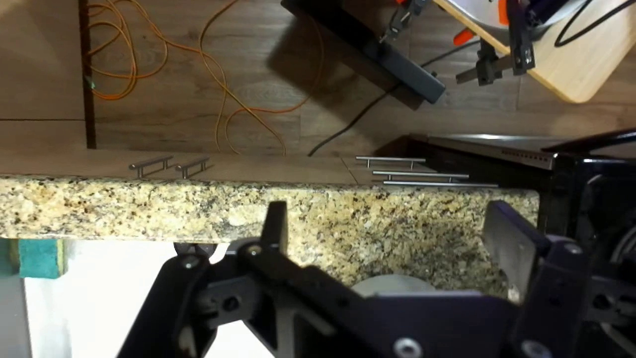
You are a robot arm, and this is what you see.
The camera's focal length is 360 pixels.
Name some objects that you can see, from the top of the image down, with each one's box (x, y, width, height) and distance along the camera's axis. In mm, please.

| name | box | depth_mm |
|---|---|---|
| wooden board | [434, 0, 202, 103] | 523 |
| wooden board | [0, 0, 84, 120] | 1048 |
| black metal beam | [281, 0, 164, 103] | 1224 |
| black stove | [405, 129, 231, 228] | 504 |

